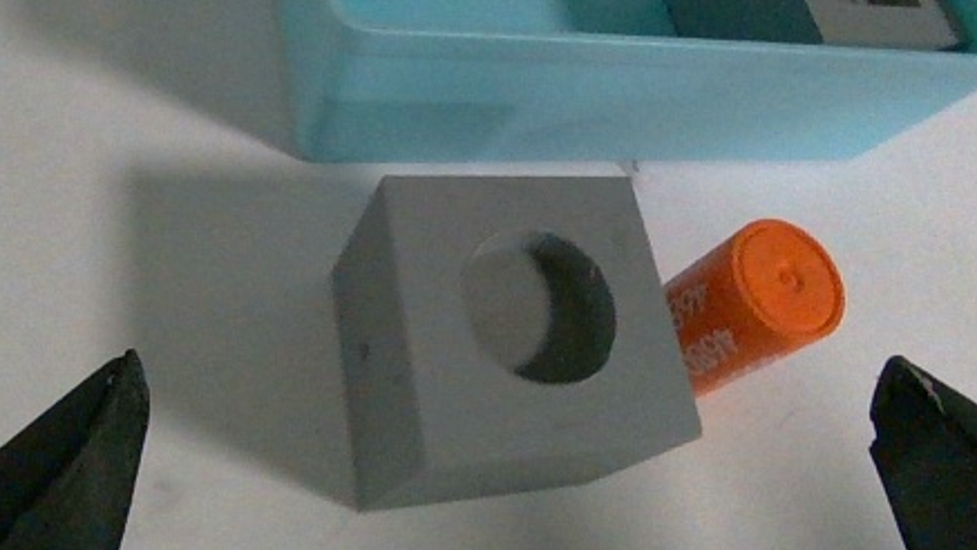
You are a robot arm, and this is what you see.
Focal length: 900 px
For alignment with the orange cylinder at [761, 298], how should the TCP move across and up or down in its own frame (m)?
It's 0.107 meters to the right and 0.112 meters down.
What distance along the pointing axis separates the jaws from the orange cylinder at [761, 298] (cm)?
About 15.8 centimeters.
